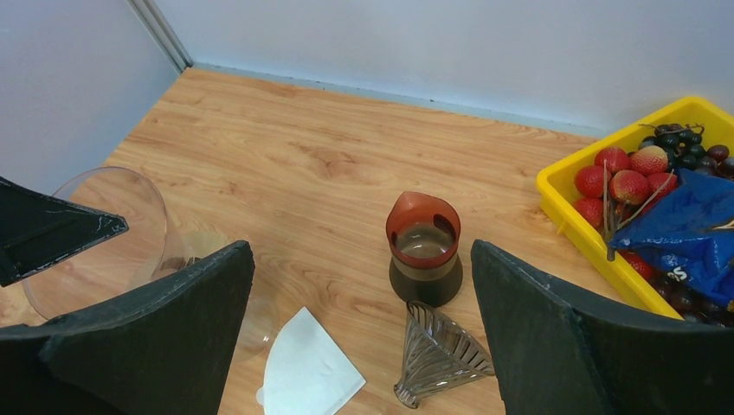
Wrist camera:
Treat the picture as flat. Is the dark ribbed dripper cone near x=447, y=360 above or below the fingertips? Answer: Below
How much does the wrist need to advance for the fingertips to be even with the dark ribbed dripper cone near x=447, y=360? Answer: ~26 millimetres
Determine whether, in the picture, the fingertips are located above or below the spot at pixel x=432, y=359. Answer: Above
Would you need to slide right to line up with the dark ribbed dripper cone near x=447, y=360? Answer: Yes
